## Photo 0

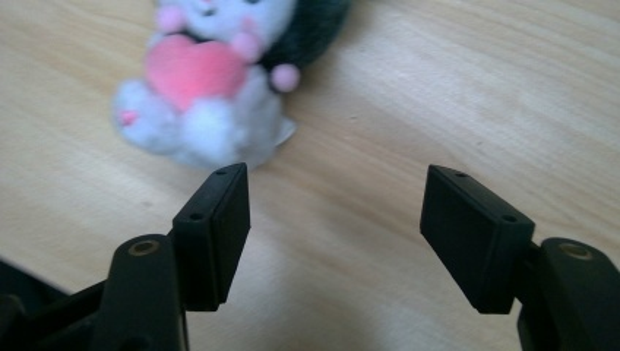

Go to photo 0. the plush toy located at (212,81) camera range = 97 mm
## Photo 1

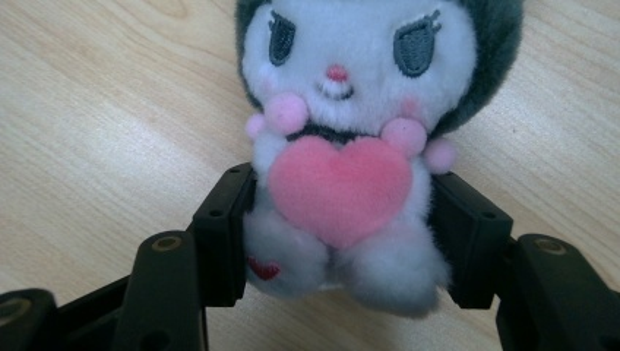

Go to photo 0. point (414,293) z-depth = 142 mm
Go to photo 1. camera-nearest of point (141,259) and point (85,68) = point (141,259)
